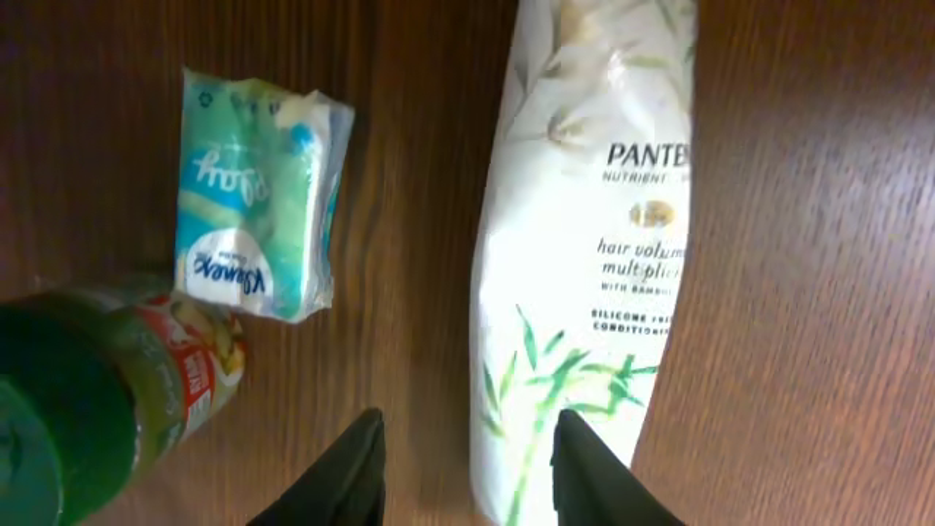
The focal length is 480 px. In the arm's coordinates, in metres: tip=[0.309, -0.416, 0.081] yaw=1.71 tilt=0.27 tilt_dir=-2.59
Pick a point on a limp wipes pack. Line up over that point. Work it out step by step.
Limp wipes pack: at (265, 133)
Spot straight below the gripper: (482, 345)
Offset right in the image ≈ -0.066 m
Offset up in the image ≈ 0.064 m
Image right, in the arm's axes = (cos(yaw), sin(yaw)) = (cos(1.71), sin(1.71)) = (-0.139, 0.990)
Image up, in the arm's axes = (-sin(yaw), cos(yaw)) = (-0.990, -0.139)
Move = offset right × image right + offset up × image up = -0.066 × (-0.139, 0.990) + 0.064 × (-0.990, -0.139) = (-0.054, -0.074) m
Target = tip + move = (0.309, -0.416) + (-0.054, -0.074) = (0.255, -0.490) m
Length of the move = √((-0.054)² + (-0.074)²) = 0.092 m
Lined up before the move (within 0.02 m)? 0.092 ≥ 0.02, so no
